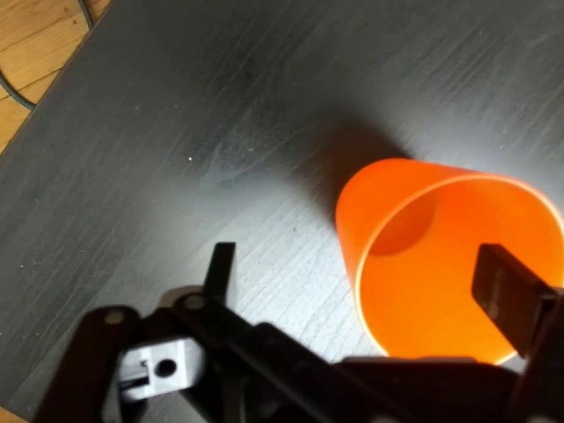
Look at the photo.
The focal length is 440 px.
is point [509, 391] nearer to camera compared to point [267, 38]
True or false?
True
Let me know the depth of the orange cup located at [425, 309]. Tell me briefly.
18.9 cm from the camera.
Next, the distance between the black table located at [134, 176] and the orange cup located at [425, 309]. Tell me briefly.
About 14.8 cm.
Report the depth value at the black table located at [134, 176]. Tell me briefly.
I'd estimate 21.7 cm.
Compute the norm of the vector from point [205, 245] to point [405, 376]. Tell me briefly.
About 15.4 cm, straight-line.
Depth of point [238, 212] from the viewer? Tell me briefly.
Approximately 22.8 cm.
